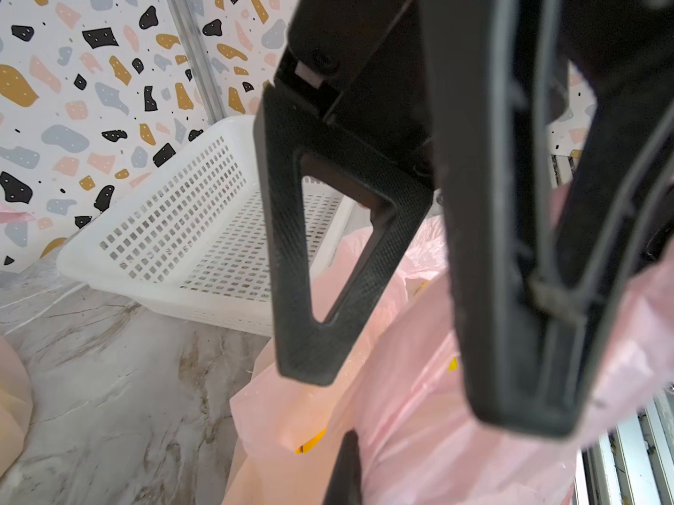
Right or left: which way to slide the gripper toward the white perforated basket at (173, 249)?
Easy: left.

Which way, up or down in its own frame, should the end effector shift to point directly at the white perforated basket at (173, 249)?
To aim directly at the white perforated basket at (173, 249), the end effector must shift, in its own frame, down.

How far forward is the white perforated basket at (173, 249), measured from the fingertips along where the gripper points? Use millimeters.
The white perforated basket at (173, 249) is 318 mm ahead.

